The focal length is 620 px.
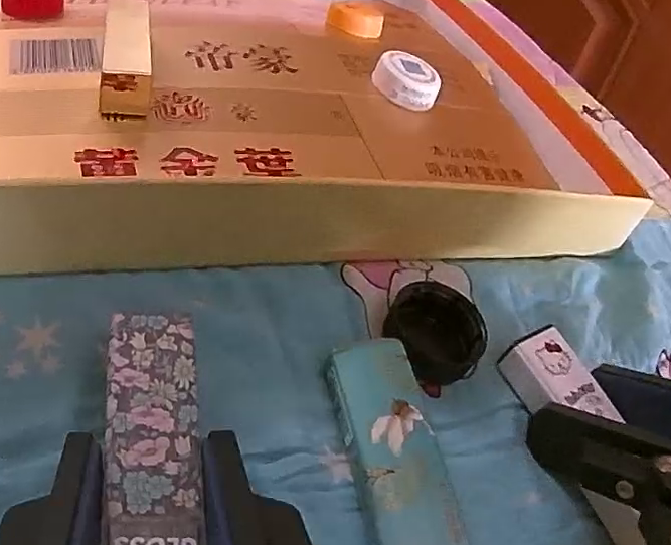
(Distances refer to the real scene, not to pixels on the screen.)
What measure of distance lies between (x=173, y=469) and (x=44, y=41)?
19.4cm

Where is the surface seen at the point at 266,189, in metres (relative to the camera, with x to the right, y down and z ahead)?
(-0.017, -0.021, 0.157)

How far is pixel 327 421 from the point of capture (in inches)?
5.98

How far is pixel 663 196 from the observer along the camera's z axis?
340 mm

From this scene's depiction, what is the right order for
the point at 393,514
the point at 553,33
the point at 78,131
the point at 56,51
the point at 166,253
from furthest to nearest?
the point at 553,33 → the point at 56,51 → the point at 78,131 → the point at 166,253 → the point at 393,514

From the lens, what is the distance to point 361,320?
0.178m

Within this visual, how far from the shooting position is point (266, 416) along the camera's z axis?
147 millimetres

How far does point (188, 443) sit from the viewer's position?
115mm

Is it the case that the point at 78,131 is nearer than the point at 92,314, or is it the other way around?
the point at 92,314

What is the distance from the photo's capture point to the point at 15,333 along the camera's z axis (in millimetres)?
135

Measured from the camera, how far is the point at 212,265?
0.172 metres

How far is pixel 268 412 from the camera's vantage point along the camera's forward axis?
147 mm

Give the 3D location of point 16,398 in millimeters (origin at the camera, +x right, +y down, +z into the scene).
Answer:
(-71, 29, 124)

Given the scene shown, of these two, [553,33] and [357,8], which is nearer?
[357,8]

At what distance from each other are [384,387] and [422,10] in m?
0.287

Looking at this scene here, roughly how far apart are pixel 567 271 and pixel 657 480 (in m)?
0.119

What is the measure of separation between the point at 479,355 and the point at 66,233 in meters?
0.119

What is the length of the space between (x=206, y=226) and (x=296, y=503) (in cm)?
7.4

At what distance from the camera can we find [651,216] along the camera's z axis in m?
0.311

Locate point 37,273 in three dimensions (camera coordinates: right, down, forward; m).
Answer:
(-0.077, 0.000, 0.148)

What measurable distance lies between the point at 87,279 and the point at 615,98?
68.8 centimetres

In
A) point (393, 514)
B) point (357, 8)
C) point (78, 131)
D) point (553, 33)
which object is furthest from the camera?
point (553, 33)
